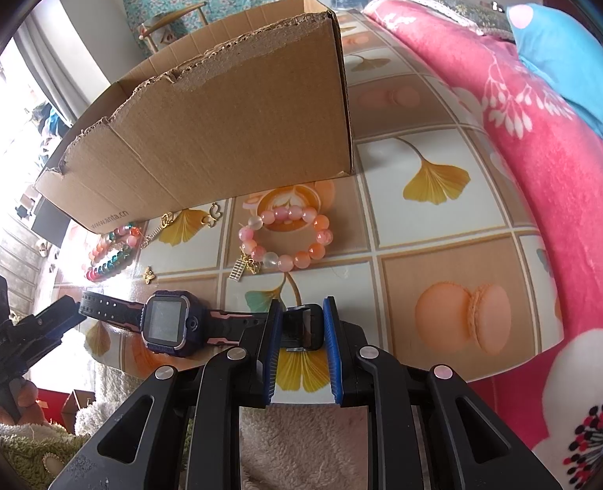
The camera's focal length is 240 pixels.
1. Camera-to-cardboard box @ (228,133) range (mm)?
125
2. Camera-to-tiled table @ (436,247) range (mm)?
125
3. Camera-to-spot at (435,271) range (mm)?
120
